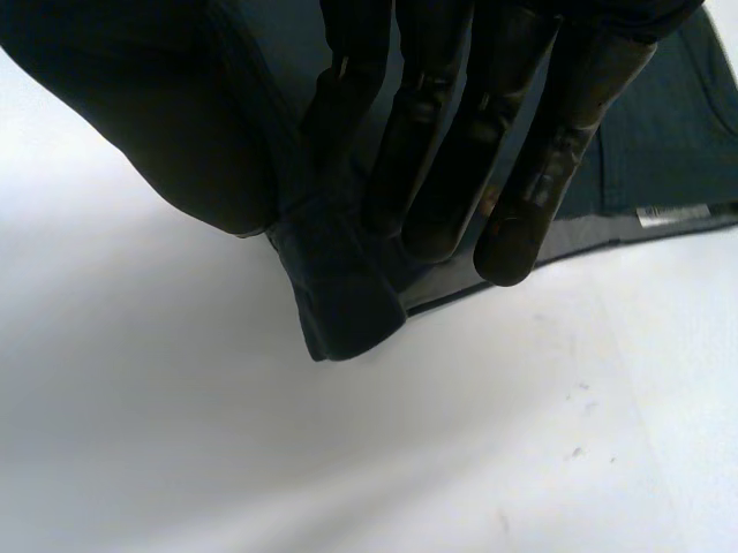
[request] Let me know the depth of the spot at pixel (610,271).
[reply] approx. 26.9 cm
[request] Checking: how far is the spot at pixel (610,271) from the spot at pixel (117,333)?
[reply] approx. 26.1 cm
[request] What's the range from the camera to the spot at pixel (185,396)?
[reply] approx. 17.8 cm
